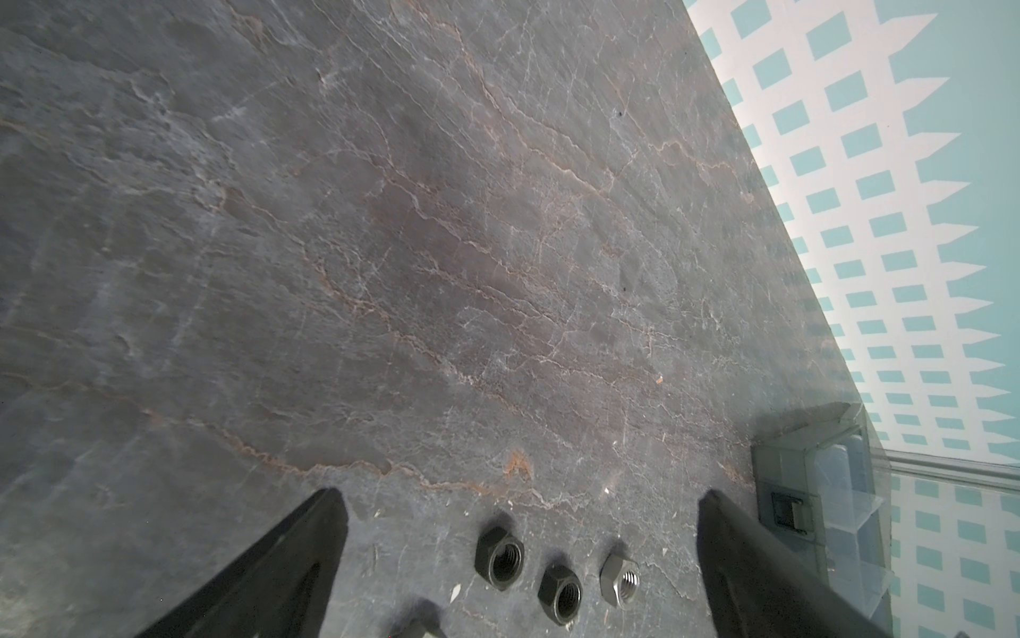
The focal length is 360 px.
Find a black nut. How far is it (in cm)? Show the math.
Position in the image: (561, 583)
Edge pixels: (538, 591), (581, 597)
Apparent size = sqrt((581 - 538)^2 + (597 - 591)^2) = 43 px
Physical size ≈ 2.4 cm
Depth = focal length * physical size / apparent size = 360 * 2.4 / 43 = 20.1 cm
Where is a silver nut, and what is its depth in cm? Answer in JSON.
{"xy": [621, 579], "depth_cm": 21.3}
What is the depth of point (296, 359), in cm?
13.7
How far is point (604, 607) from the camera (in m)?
0.217
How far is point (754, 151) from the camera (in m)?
0.474
